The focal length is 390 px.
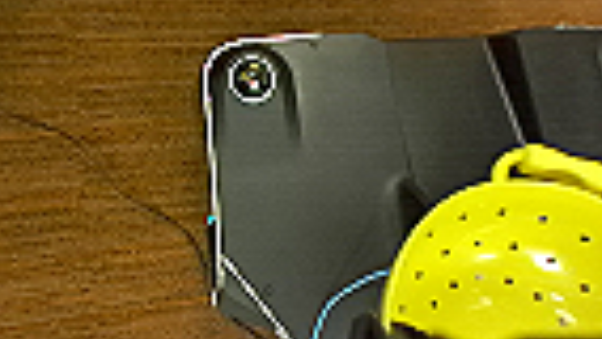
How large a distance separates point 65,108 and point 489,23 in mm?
864

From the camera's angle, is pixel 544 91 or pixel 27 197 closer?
pixel 544 91

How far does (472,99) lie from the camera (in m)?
0.53

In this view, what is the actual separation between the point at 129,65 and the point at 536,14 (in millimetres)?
862

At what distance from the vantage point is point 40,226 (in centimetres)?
65.5

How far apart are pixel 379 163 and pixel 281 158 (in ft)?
0.38

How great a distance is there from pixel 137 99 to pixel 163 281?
0.33 m

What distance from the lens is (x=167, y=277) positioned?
0.68m

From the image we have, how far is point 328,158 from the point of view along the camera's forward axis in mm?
448

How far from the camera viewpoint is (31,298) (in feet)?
2.11

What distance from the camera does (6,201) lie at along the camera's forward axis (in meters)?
0.66

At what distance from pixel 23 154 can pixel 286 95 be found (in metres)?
0.50

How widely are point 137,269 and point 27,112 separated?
0.34m

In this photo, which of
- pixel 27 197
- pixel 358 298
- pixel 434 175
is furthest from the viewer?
pixel 27 197

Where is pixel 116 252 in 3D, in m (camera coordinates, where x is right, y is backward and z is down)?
(-0.317, -0.670, 0.142)

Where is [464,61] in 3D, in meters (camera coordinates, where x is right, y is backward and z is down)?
(0.235, -0.548, -0.156)

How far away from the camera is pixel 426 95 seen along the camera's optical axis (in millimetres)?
525

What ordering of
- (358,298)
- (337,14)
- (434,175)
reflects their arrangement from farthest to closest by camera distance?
(337,14)
(434,175)
(358,298)

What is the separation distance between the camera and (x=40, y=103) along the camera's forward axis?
681 millimetres

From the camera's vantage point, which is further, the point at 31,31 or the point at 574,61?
the point at 31,31

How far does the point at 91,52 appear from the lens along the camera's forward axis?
0.70 meters

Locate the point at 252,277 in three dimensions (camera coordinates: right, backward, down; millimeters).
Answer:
(-52, -412, 115)

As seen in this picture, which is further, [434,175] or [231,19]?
[231,19]
